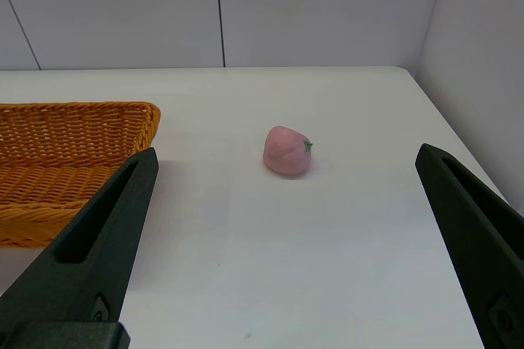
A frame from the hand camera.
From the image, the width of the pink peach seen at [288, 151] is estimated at 5.4 centimeters.
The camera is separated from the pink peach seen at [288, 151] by 37.5 centimeters.
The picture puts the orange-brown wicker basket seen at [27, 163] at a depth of 42.0 centimeters.
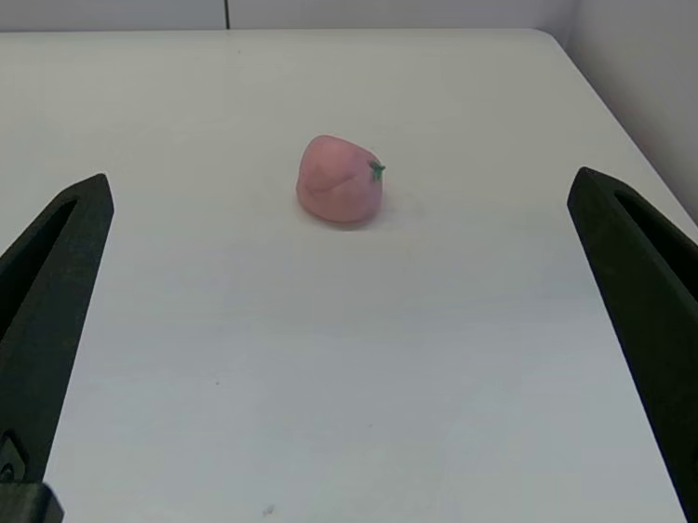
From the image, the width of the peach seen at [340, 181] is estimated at 5.5 centimeters.
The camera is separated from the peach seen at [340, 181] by 37.5 centimeters.
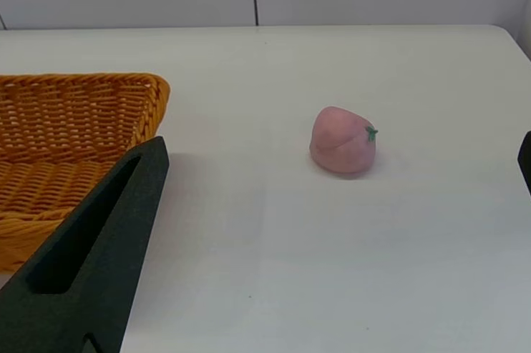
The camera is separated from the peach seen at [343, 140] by 37.4 centimeters.
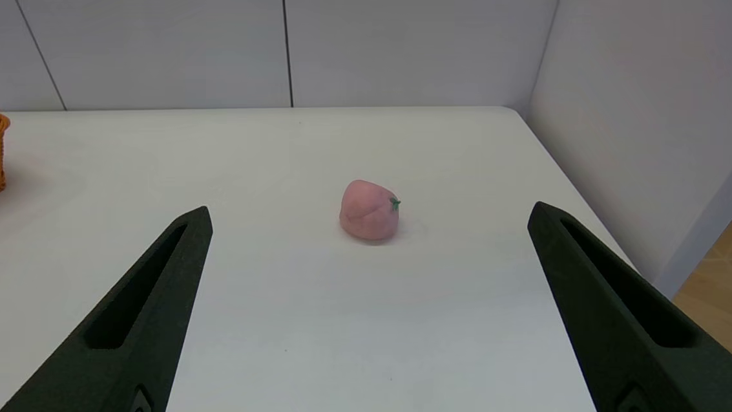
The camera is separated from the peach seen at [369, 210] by 37.5 centimeters.
